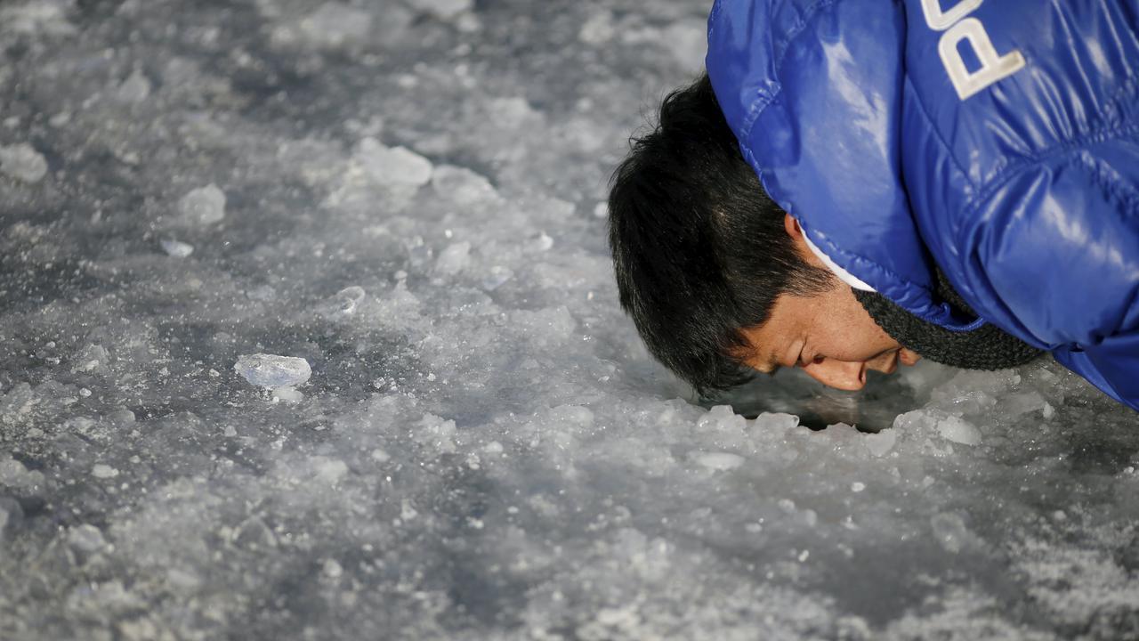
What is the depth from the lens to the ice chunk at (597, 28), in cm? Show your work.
Opposite edges: (580, 28), (616, 28)
Actual span across the view ≈ 2.9 cm
Span in pixels = 616 − 580 = 36 px
Focal length ≈ 5140 px
Depth = focal length × actual span ÷ span in pixels = 5140 × 2.9 ÷ 36 = 414.1 cm
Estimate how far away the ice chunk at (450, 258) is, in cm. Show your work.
Opposite edges: (437, 272), (470, 243)
Actual span across the view ≈ 3.2 cm
Span in pixels = √((470 − 437)² + (272 − 243)²) = 44 px
Depth = focal length × actual span ÷ span in pixels = 5140 × 3.2 ÷ 44 = 373.8 cm
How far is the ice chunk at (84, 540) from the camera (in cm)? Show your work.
Opposite edges: (67, 539), (105, 539)
Actual span across the view ≈ 2.6 cm
Span in pixels = 105 − 67 = 38 px
Depth = focal length × actual span ÷ span in pixels = 5140 × 2.6 ÷ 38 = 351.7 cm
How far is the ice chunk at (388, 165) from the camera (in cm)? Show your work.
Opposite edges: (353, 154), (431, 176)
Actual span across the view ≈ 6.2 cm
Span in pixels = √((431 − 353)² + (176 − 154)²) = 81 px
Depth = focal length × actual span ÷ span in pixels = 5140 × 6.2 ÷ 81 = 393.4 cm
